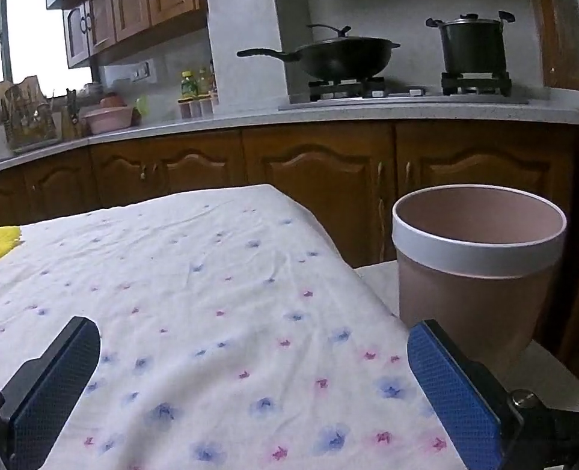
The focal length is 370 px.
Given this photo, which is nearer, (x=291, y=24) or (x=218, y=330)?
(x=218, y=330)

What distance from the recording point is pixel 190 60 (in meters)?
1.72

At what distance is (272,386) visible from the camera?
20.0cm

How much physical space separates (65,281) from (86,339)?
313mm

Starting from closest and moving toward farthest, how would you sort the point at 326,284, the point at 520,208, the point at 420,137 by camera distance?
1. the point at 326,284
2. the point at 520,208
3. the point at 420,137

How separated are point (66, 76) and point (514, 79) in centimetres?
243.8

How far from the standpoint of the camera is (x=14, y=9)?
1.49m

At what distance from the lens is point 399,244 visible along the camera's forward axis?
36.9cm

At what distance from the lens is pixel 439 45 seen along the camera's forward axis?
114.5 cm

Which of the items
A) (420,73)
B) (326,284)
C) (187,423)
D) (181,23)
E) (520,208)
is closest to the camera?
(187,423)

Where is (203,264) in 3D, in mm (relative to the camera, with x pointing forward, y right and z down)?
(368, -87, 30)

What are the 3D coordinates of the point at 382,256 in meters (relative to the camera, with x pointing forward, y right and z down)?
(0.971, 0.249, 0.058)

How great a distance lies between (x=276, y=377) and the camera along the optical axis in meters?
0.20

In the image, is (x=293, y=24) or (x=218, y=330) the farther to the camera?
(x=293, y=24)

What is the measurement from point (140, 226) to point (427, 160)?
0.65 metres

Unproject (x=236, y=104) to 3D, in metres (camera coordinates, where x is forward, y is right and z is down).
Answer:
(1.389, -0.204, -0.517)

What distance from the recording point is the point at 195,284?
326mm

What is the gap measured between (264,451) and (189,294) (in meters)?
0.18

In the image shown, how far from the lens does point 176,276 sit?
0.35m

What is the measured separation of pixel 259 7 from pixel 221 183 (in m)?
0.69

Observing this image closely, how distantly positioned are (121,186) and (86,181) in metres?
0.23

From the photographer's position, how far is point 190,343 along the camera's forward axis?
0.24 meters

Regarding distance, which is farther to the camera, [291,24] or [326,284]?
[291,24]
